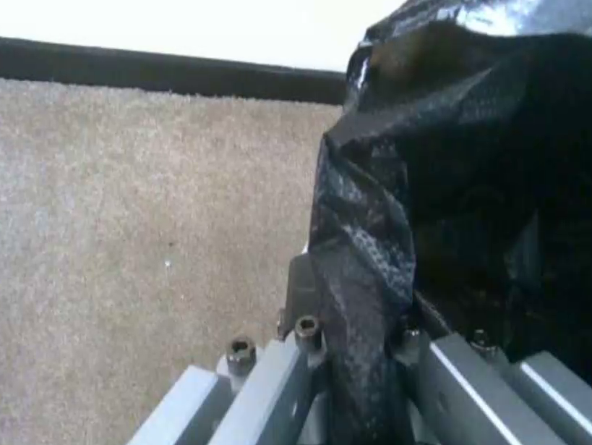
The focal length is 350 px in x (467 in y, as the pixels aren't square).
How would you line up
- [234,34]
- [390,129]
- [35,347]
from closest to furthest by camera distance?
[390,129], [35,347], [234,34]

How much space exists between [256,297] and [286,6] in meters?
0.299

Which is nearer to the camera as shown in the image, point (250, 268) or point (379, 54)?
point (379, 54)

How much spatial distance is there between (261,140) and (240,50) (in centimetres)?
10.5

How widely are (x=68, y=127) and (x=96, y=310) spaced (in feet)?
0.700

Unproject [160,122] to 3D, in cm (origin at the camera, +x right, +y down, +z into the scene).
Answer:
(-20.5, -11.4, 54.2)

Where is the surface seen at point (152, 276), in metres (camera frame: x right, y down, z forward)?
(-0.184, 0.052, 0.463)

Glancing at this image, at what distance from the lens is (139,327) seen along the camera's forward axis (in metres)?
0.440

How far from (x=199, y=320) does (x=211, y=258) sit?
6.5cm

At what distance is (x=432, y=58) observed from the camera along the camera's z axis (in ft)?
0.358

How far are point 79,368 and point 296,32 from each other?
42.3 centimetres

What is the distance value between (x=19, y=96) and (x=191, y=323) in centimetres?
35.6

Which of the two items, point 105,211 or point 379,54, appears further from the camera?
point 105,211

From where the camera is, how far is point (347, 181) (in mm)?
113

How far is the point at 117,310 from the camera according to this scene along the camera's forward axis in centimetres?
44.2

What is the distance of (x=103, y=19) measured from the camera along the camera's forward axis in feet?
1.562

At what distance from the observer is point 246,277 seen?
0.486 m

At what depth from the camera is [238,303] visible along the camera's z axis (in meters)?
0.472

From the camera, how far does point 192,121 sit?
553 millimetres

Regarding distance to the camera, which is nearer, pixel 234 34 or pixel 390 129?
pixel 390 129

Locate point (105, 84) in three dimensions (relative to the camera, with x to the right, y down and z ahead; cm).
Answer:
(-28.8, -15.7, 54.2)

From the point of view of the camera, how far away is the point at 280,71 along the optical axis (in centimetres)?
55.4

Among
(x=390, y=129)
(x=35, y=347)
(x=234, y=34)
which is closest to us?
(x=390, y=129)
